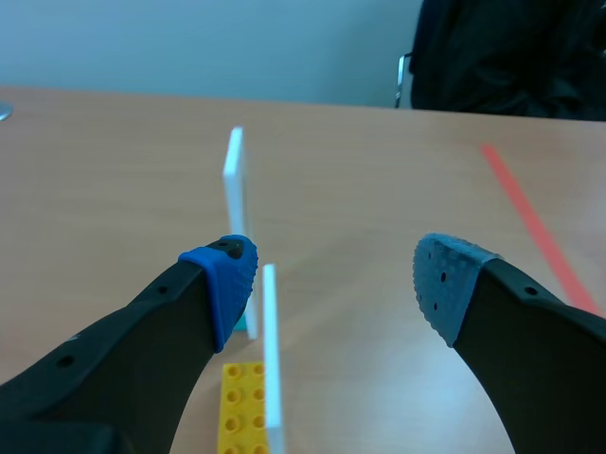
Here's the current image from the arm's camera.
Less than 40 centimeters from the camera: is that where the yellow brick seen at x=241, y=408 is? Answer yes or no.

Yes.

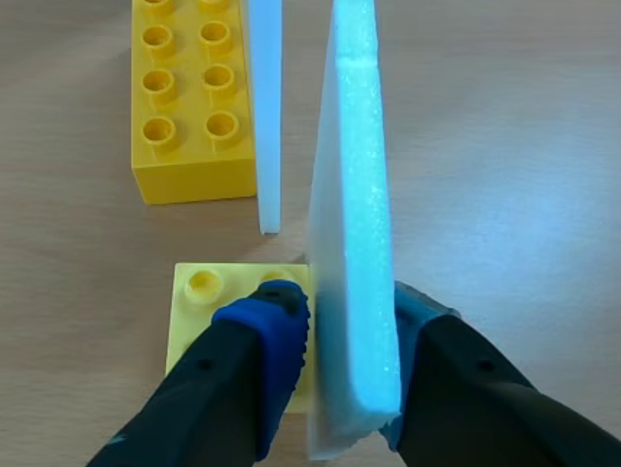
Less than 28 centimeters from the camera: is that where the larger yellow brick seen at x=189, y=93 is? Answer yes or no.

Yes.

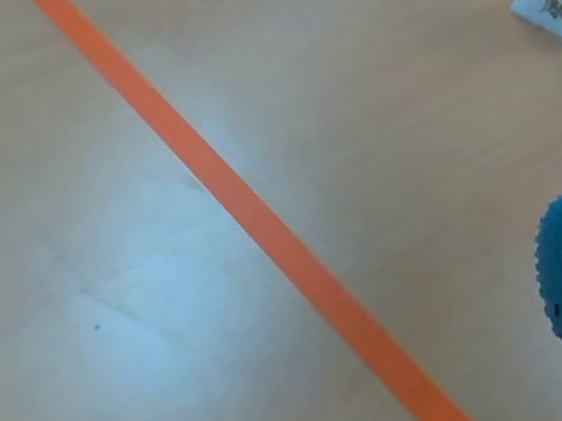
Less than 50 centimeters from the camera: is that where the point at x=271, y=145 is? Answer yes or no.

Yes.

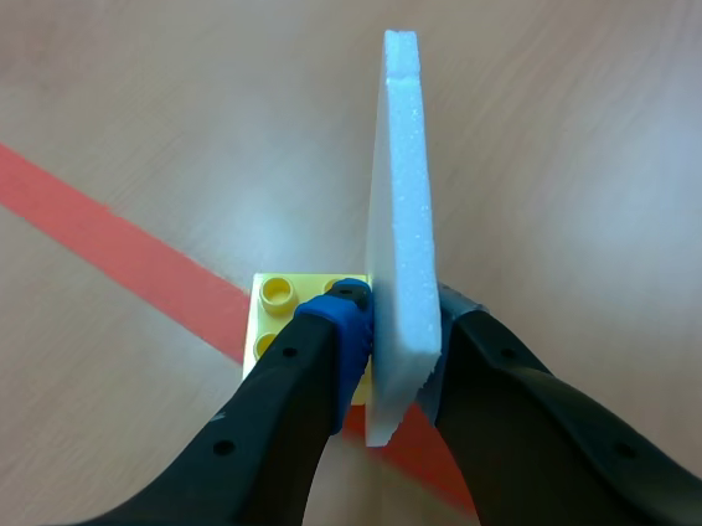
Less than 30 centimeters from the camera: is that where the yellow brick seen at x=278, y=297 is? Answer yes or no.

Yes.

